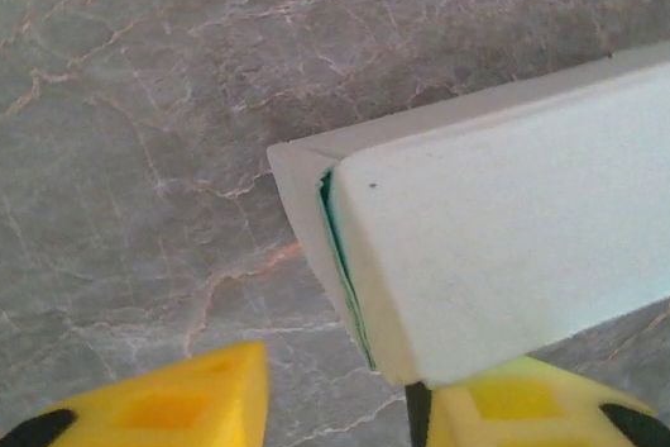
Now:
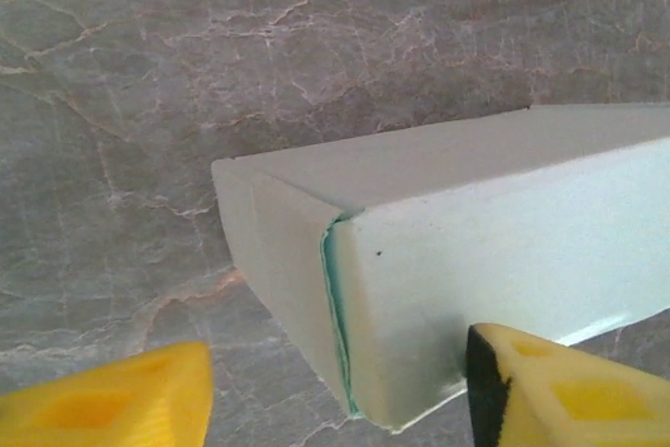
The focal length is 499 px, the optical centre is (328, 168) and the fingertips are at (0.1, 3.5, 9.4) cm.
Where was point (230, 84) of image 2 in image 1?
[256, 65]
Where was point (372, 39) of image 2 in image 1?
out of view
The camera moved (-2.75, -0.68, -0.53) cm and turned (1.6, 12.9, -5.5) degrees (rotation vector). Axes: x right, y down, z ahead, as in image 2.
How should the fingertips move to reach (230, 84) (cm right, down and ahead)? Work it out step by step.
In image 1: (256, 65)
Lens distortion: small
Corrected for the turn = (256, 65) rotated by (-1.6, -12.9, 5.5) degrees = (147, 62)
Parallax in x = 147 - 230 = -83 px
Pixels from centre = 147 - 328 = -181 px
Depth = (focal length * move right - pixels from centre * move ahead) / parallax = (499 * (-2.75) - (-181) * (-0.53)) / (-83) = (-1372.25 - 95.93) / (-83) = -1468.18 / (-83) = 17.7 cm
Right of the camera = (x - centre x) * depth / focal length = (230 - 328) * 17.7 / 499 = -3.5 cm
Down from the camera = (y - centre y) * depth / focal length = (84 - 168) * 17.7 / 499 = -3.0 cm
From the fingertips = (right, down, depth) - fingertips = (-3.5, -3.0, 17.7) - (0.1, 3.5, 9.4) = (-3.6, -6.5, 8.3) cm
Between the fingers? no
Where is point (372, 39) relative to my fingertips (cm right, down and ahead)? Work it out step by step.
In image 1: out of view, so can't triangulate
Depth by eye ≈ 19.7 cm
Right of the camera = (x - centre x) * depth / focal length = (372 - 328) * 19.7 / 499 = 1.7 cm
Down from the camera = (y - centre y) * depth / focal length = (39 - 168) * 19.7 / 499 = -5.1 cm
From the fingertips = (right, down, depth) - fingertips = (1.7, -5.1, 19.7) - (0.1, 3.5, 9.4) = (1.6, -8.6, 10.3) cm
Between the fingers? no
